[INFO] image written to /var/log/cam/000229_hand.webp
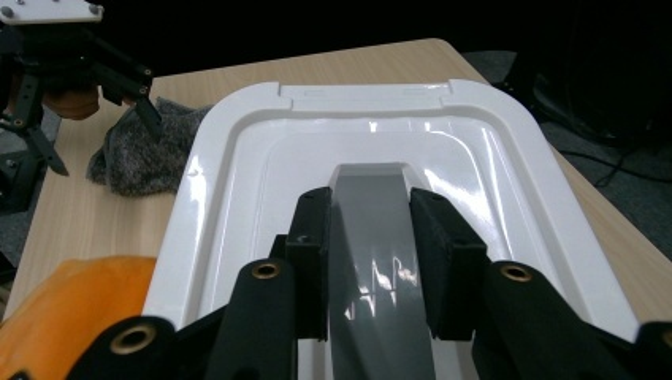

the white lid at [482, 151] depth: 0.181 m
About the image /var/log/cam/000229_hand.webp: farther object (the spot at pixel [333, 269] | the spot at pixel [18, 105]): the spot at pixel [18, 105]
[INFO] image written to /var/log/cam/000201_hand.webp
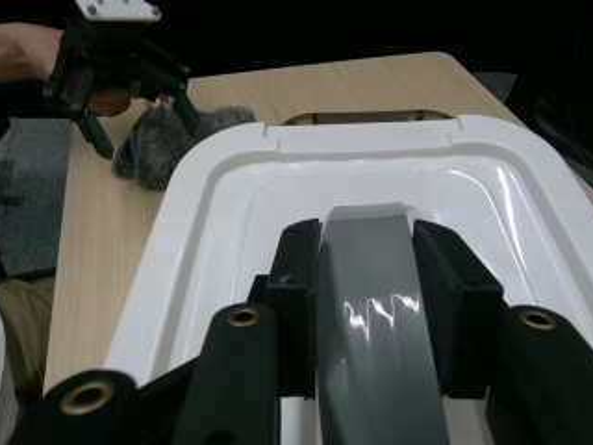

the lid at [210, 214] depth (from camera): 0.167 m
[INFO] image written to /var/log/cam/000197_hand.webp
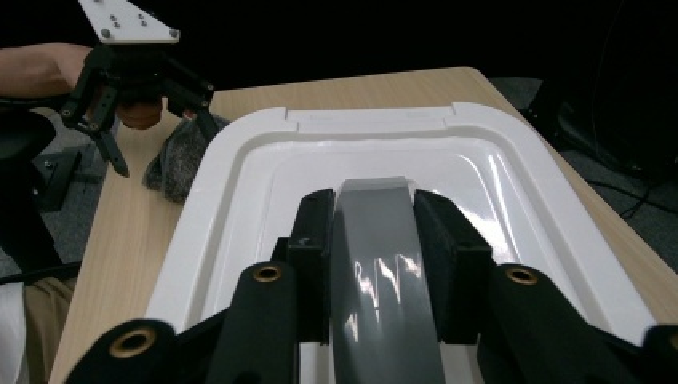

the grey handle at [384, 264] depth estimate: 0.081 m
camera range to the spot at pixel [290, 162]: 0.174 m
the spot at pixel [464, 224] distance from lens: 0.079 m
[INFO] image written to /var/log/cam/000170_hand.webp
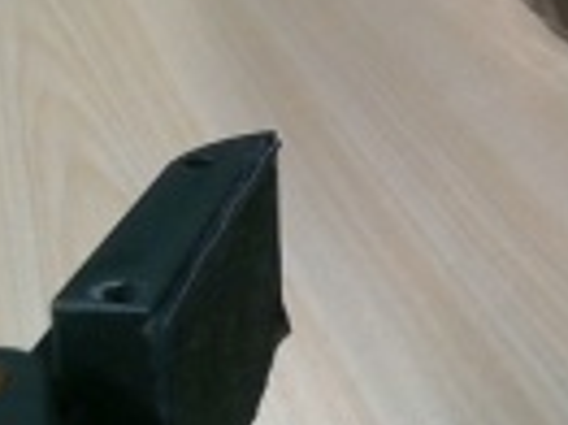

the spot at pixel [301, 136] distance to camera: 0.260 m
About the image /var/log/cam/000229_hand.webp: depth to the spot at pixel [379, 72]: 0.540 m
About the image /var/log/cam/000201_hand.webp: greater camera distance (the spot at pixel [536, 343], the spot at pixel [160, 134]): the spot at pixel [160, 134]
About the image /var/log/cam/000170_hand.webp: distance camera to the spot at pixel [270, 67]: 0.285 m
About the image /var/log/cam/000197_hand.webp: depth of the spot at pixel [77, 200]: 1.232 m
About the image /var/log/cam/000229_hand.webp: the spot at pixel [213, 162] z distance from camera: 0.163 m
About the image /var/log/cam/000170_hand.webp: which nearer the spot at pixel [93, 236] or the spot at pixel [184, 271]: the spot at pixel [184, 271]
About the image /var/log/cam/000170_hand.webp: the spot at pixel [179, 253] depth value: 0.079 m
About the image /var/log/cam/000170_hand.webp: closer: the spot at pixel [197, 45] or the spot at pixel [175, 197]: the spot at pixel [175, 197]
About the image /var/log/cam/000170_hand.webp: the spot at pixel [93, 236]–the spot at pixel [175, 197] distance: 0.183 m
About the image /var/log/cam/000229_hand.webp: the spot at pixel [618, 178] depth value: 1.352 m
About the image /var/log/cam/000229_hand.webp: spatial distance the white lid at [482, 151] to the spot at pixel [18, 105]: 0.349 m
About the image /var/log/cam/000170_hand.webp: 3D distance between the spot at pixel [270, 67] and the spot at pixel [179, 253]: 0.211 m
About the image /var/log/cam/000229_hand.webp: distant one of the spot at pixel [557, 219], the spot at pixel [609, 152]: the spot at pixel [609, 152]
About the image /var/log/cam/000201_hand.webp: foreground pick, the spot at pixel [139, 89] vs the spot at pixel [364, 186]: the spot at pixel [364, 186]
